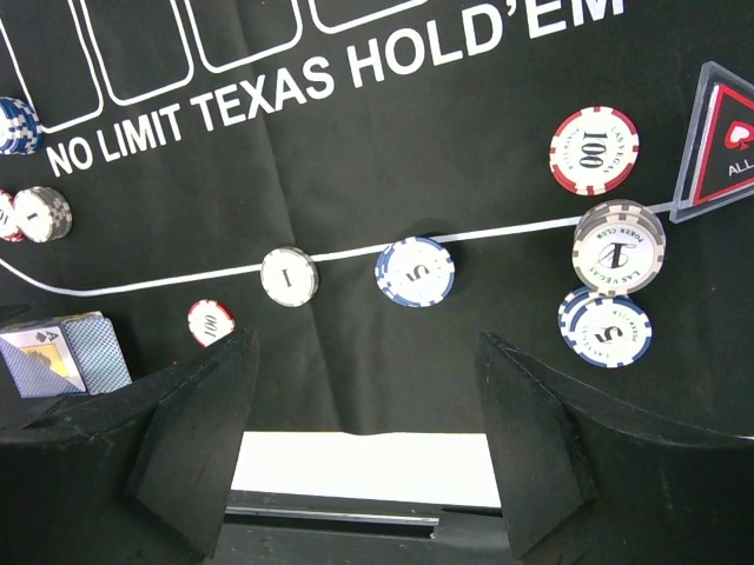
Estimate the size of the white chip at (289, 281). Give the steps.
Physical span ≈ 4.0 cm
Edge pixels: (289, 247), (289, 306)
Span in pixels = 306 - 247 = 59 px
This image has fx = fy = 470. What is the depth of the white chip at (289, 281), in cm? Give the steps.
Depth = focal length · physical span / span in pixels = 470 · 4.0 / 59 = 31.9 cm
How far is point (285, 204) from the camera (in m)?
0.30
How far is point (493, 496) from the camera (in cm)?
31.2
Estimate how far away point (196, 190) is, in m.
0.31
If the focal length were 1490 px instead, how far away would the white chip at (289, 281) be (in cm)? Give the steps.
Depth = focal length · physical span / span in pixels = 1490 · 4.0 / 59 = 101.0 cm
